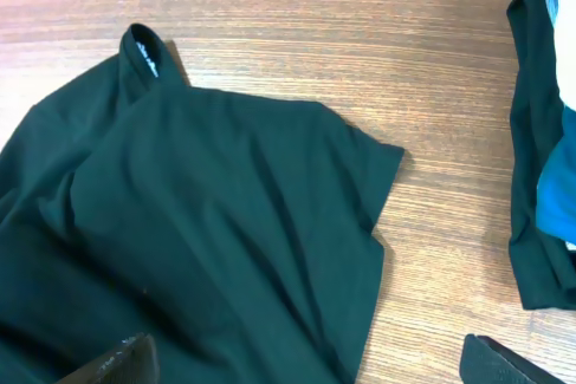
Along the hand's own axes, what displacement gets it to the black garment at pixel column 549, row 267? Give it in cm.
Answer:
right by 16.2 centimetres, then down by 7.6 centimetres, then forward by 15.7 centimetres
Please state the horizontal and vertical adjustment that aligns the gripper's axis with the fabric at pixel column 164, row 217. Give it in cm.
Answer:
left by 15.0 centimetres, then down by 8.8 centimetres
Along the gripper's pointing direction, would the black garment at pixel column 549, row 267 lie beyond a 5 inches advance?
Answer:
yep
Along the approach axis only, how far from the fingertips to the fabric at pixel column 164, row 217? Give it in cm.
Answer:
approx. 26.1 centimetres
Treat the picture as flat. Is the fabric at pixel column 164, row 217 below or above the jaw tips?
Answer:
above
